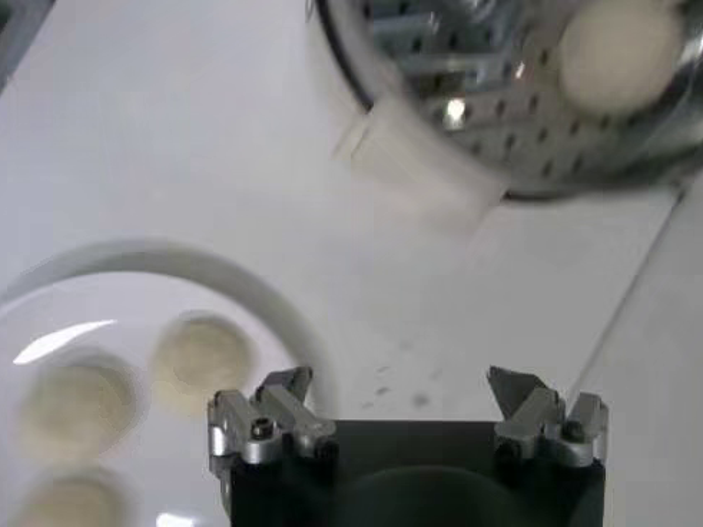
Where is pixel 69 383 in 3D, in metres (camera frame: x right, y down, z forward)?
(-0.239, 0.102, 0.410)

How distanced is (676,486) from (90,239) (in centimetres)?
66.1

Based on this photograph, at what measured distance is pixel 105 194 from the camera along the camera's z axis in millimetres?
406

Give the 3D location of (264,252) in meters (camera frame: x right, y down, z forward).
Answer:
(-0.078, -0.010, 0.428)

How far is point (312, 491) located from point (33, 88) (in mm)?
414

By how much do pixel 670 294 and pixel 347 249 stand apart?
354mm

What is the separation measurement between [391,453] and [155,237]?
33.2cm

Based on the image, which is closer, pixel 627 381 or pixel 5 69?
pixel 627 381

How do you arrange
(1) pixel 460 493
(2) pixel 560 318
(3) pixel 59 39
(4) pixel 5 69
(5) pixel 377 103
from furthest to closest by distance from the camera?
(4) pixel 5 69 → (2) pixel 560 318 → (3) pixel 59 39 → (5) pixel 377 103 → (1) pixel 460 493

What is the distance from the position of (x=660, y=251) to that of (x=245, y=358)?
44.1 cm

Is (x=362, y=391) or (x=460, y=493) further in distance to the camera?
(x=362, y=391)

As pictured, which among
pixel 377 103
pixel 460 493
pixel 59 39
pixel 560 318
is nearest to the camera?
pixel 460 493

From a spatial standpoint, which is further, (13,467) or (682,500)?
(682,500)

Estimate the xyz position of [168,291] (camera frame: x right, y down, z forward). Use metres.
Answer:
(-0.154, 0.024, 0.404)

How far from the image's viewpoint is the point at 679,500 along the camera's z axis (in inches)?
20.19

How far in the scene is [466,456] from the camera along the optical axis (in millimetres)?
147

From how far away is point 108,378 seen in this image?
1.359 ft

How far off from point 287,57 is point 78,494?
16.61 inches

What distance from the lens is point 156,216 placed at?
0.413 metres

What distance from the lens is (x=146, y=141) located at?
0.407 m

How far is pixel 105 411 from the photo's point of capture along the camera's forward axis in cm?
41.7

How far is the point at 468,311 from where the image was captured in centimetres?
45.9

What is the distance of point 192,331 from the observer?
1.375ft
